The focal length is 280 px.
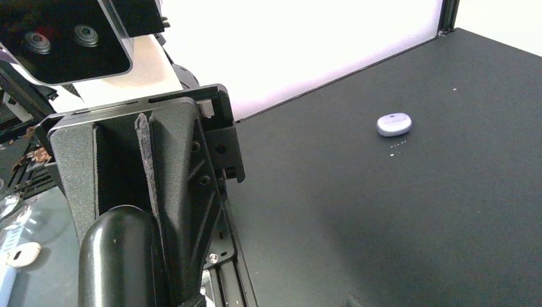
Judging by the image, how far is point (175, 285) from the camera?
0.100 m

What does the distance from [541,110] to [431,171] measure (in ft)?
0.772

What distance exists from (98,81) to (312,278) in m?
0.358

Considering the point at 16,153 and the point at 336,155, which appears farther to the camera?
the point at 16,153

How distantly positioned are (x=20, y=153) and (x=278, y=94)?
84.3 cm

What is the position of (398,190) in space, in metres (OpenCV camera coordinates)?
(0.211, 0.059, 0.445)

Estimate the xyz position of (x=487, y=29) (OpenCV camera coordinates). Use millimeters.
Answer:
(537, -305, 667)

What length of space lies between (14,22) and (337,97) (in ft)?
2.014

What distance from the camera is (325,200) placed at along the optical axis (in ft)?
1.536

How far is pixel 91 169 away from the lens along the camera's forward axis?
116 mm

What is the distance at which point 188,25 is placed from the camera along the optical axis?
56.9cm

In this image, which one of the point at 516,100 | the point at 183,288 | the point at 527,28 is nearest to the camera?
the point at 183,288

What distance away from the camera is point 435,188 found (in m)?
0.430

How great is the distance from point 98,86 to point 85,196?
0.058 m

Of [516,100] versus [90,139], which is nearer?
[90,139]

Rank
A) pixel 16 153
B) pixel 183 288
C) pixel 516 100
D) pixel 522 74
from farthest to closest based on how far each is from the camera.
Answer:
pixel 16 153
pixel 522 74
pixel 516 100
pixel 183 288

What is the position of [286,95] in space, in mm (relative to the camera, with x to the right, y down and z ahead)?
(50, -158, 744)

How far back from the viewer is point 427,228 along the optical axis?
393 mm

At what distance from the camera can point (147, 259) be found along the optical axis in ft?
0.310

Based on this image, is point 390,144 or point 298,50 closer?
point 390,144

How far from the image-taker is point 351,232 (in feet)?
1.371

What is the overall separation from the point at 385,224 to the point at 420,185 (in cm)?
9.1

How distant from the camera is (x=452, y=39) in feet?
2.278
